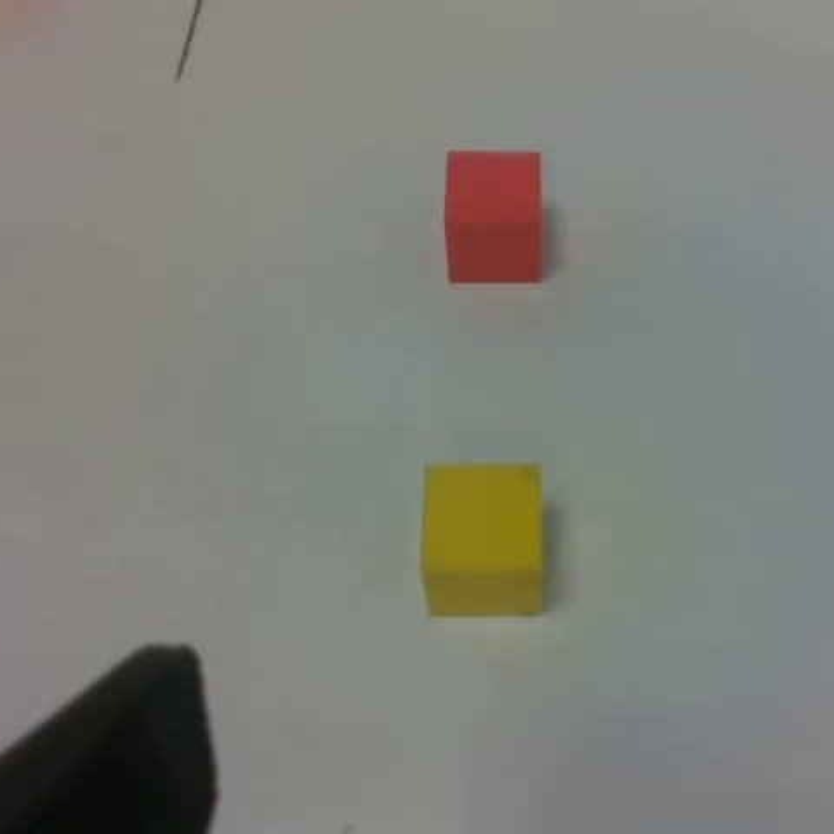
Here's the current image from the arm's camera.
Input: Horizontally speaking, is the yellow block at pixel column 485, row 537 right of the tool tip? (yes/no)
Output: no
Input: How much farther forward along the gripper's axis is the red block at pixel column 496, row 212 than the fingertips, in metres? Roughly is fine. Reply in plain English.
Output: Along where the gripper points, the separation between its tips and the red block at pixel column 496, row 212 is 0.33 metres.
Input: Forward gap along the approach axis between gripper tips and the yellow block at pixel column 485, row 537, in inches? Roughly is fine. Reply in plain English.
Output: In the gripper's forward direction, the gap from the tips to the yellow block at pixel column 485, row 537 measures 8 inches.
